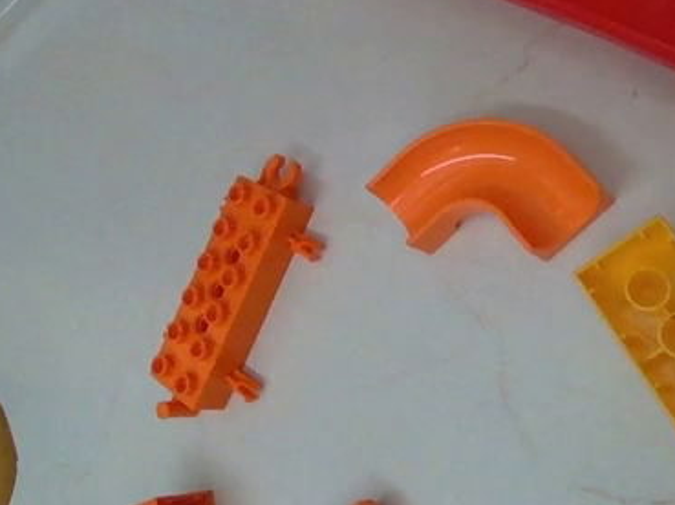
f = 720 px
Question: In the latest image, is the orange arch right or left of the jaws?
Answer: right

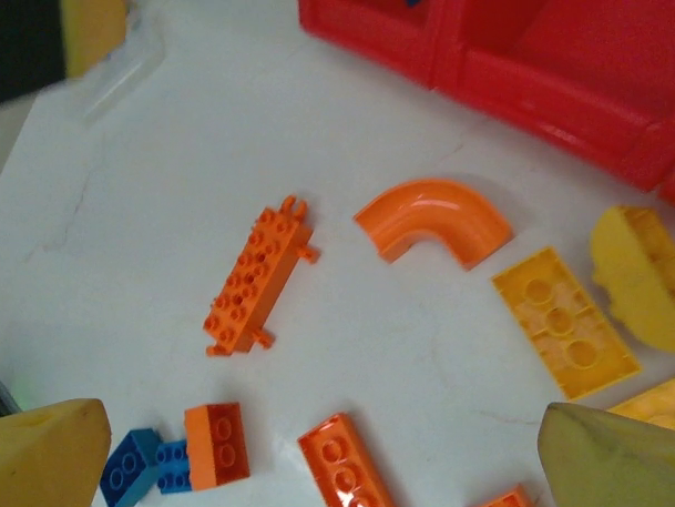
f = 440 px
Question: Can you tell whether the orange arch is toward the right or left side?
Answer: right

